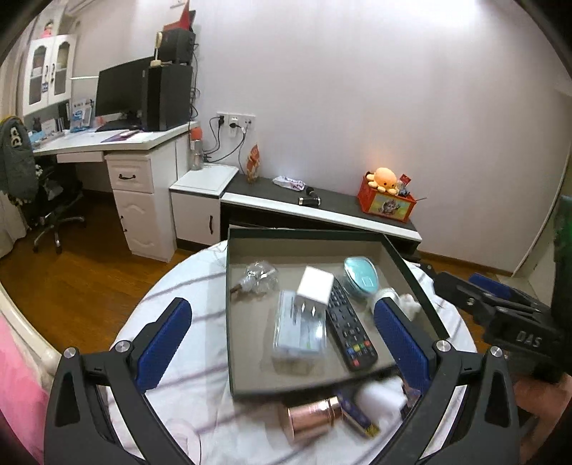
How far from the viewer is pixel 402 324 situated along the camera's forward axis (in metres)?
0.079

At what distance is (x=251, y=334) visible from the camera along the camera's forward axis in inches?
9.81

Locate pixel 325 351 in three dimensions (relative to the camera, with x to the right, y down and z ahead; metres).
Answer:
(0.056, 0.144, 0.243)

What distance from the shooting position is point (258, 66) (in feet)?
3.220

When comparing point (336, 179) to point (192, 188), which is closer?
point (192, 188)

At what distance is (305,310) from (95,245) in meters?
1.620

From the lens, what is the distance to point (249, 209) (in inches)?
44.24

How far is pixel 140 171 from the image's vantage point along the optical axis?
0.848 m

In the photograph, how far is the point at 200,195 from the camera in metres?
1.083

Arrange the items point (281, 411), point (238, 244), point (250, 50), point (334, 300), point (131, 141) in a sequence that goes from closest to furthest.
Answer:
1. point (281, 411)
2. point (334, 300)
3. point (238, 244)
4. point (131, 141)
5. point (250, 50)

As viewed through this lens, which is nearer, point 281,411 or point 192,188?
point 281,411

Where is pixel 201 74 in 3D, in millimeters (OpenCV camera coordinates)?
(-485, -977, 1013)

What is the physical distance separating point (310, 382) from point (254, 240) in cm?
21.8

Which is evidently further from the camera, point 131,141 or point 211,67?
point 211,67

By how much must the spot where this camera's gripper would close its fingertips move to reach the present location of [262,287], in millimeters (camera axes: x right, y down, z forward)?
(-26, 39, 175)

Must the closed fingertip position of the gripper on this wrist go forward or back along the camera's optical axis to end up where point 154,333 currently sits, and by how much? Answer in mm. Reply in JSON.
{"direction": "back", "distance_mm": 58}

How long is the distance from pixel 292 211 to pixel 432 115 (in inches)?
44.36

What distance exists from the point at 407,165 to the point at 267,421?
5.016 ft

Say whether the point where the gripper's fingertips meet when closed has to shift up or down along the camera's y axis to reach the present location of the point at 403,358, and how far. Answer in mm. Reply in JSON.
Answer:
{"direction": "down", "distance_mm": 17}

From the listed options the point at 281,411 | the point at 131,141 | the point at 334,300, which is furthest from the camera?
the point at 131,141

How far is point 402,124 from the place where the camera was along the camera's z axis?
1.090 metres

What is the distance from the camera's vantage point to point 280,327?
23.2 cm

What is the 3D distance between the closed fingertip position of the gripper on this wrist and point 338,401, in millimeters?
144

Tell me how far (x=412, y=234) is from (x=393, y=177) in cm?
35.8

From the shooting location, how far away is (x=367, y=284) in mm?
306

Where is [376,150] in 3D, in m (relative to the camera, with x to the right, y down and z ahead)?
(0.604, -0.539, 1.222)

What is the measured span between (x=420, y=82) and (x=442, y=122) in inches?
12.09
